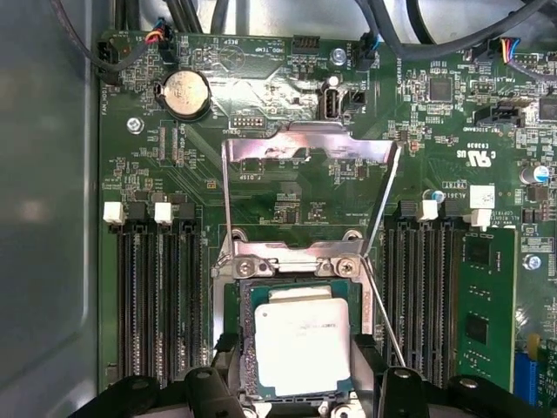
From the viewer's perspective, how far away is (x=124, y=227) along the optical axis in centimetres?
15.0

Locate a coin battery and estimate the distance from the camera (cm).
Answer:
(185, 94), 15.5 cm

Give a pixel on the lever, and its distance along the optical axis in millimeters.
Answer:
(383, 313), 166 millimeters

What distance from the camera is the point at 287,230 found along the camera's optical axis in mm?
164

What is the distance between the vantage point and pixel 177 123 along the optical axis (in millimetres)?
160

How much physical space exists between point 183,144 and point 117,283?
0.231ft

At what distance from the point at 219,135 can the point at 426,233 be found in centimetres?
10.9

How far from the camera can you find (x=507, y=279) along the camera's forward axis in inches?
5.48

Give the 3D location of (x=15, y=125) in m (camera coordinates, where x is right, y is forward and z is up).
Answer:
(-0.081, 0.106, 0.027)

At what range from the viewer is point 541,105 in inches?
6.83

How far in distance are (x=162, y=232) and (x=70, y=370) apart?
6.6 cm

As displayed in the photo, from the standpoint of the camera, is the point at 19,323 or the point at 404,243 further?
the point at 404,243

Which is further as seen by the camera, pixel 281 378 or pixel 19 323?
pixel 281 378

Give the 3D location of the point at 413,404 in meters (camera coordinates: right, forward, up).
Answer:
(0.036, 0.089, -0.050)

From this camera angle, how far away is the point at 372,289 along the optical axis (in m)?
0.166

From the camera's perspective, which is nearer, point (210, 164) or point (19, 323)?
point (19, 323)

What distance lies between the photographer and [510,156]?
173mm

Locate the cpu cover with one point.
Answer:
[261, 151]

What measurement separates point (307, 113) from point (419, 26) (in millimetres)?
74

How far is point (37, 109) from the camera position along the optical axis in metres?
0.117
